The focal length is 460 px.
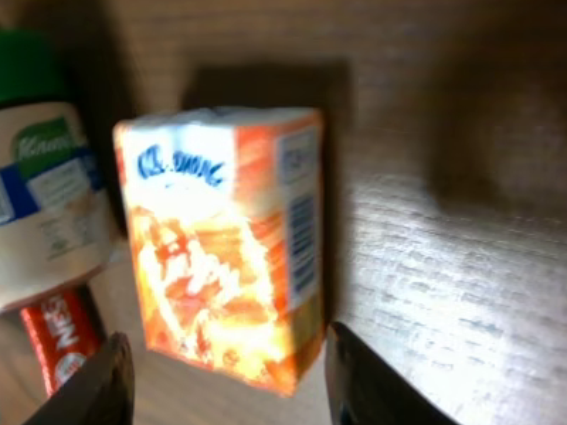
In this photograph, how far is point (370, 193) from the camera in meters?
0.120

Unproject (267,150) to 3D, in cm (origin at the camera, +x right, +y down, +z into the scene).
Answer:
(-0.4, -1.3, 9.9)

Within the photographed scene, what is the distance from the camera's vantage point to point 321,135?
0.120m

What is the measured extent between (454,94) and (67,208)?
4.42 inches

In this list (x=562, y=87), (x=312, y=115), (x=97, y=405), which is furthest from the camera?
(x=312, y=115)

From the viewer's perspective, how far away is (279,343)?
0.111 m

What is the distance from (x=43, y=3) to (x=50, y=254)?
0.323 ft

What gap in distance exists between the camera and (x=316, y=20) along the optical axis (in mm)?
112

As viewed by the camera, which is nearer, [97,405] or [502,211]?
[97,405]

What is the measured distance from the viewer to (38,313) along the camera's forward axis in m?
0.192

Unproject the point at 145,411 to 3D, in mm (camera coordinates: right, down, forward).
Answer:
(-66, 95, 214)

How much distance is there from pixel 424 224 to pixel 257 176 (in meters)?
0.044

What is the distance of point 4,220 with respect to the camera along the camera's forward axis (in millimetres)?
125

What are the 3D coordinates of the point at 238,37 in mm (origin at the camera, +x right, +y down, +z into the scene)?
(-12, -48, 124)

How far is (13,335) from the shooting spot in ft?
0.891

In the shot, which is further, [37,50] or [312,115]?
[37,50]

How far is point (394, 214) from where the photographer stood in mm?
119

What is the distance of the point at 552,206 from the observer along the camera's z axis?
0.102 metres

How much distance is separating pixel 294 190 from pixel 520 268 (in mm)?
52

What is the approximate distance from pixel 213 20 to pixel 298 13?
0.027 metres

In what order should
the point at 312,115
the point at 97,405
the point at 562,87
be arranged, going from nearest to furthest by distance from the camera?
the point at 97,405
the point at 562,87
the point at 312,115

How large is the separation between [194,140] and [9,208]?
0.220ft

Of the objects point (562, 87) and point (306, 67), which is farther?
point (306, 67)
